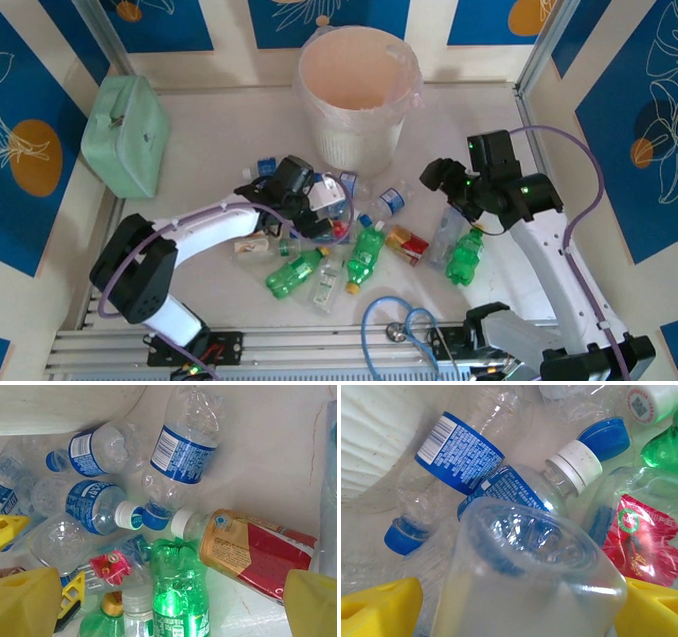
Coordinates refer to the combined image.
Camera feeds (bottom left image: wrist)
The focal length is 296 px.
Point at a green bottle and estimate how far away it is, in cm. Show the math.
Position in the image: (178, 612)
Edge pixels: (152, 599), (208, 596)
Size in the image = sqrt((208 - 152)^2 + (599 - 596)^2) = 56 px
Physical size ≈ 5.9 cm
Distance from the camera = focal length * physical size / size in the image = 296 * 5.9 / 56 = 31.2 cm
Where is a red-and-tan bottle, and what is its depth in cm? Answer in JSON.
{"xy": [253, 549], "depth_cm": 24.4}
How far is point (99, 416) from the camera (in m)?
0.333
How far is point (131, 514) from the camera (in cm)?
32.9
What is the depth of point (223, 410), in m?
0.261
